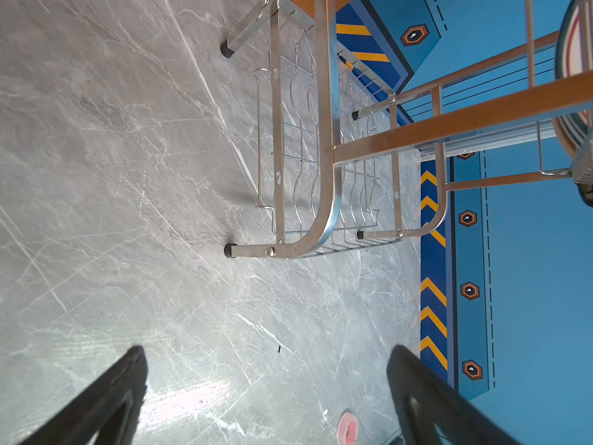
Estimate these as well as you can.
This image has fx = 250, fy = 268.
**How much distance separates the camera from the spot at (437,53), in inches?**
~20.7 in

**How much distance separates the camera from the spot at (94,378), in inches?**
~7.4 in

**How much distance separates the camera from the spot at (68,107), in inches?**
~7.0 in

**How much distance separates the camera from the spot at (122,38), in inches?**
~8.2 in

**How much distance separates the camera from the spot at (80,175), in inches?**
~7.2 in

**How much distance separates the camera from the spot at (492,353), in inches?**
~28.6 in

